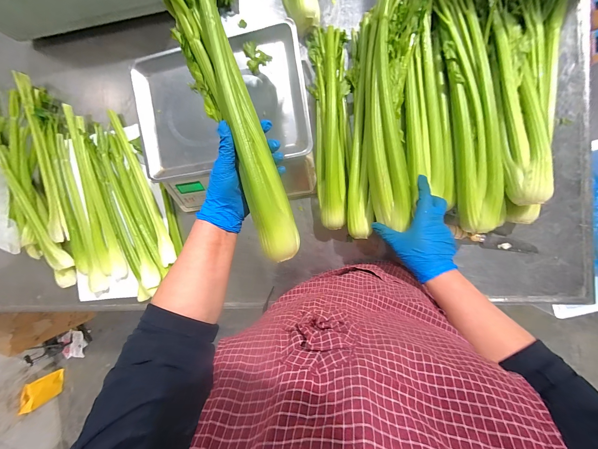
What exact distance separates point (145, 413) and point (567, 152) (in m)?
0.81

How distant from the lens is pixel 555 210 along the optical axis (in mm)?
523

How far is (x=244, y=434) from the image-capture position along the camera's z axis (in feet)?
0.54

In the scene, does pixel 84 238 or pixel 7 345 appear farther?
pixel 7 345

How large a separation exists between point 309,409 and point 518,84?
613 mm

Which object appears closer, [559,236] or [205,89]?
[205,89]

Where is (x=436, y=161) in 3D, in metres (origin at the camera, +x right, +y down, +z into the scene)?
(0.253, -0.115, 0.461)

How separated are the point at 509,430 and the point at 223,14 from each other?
80.1 centimetres

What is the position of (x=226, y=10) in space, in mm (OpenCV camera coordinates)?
(-165, -491, 577)

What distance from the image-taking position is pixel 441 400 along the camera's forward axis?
174 millimetres

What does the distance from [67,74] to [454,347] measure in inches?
38.77

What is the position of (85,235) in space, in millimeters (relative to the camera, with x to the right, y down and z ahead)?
(-546, 28, 642)

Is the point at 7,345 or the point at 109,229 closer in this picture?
the point at 109,229

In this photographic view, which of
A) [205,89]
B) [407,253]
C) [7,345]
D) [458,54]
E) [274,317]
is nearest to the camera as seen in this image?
[274,317]

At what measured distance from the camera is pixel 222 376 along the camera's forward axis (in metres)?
0.20

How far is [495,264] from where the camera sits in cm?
53.4

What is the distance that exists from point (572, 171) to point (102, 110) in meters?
1.09

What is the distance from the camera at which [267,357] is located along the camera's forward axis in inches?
8.27

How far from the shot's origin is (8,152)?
620 millimetres

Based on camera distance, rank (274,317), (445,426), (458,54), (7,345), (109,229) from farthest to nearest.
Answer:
(7,345), (109,229), (458,54), (274,317), (445,426)

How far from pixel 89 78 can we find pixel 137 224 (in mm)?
397

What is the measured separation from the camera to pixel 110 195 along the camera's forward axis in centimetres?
62.0

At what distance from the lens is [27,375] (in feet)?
4.91
